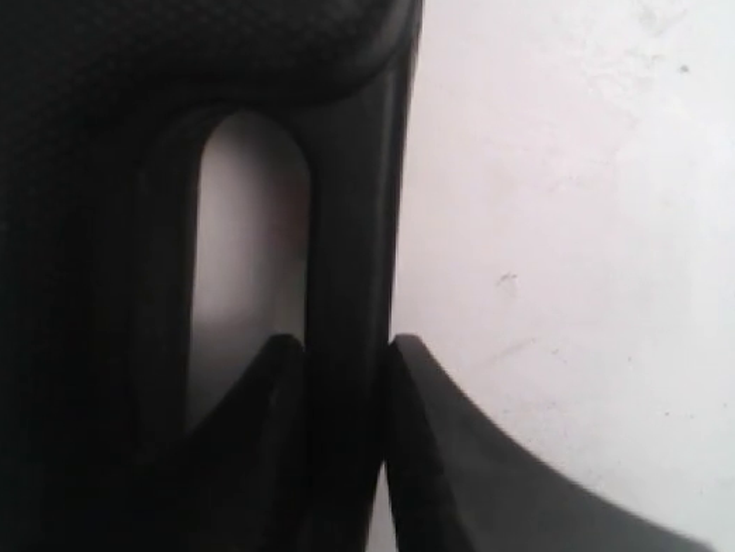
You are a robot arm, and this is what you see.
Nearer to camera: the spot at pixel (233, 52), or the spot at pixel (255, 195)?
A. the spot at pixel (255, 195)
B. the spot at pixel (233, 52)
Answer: B.
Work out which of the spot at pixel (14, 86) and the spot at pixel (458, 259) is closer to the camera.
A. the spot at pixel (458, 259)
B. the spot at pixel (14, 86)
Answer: B.
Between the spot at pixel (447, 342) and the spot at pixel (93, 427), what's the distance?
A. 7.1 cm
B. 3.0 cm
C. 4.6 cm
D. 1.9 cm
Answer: A.
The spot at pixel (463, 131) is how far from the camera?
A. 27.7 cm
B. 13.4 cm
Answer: B.
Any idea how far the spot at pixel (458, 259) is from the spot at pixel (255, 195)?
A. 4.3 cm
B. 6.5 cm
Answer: A.
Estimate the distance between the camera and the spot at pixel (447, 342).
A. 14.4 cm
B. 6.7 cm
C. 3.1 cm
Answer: A.
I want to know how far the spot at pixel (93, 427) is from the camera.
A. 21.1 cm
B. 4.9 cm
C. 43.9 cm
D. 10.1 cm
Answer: D.
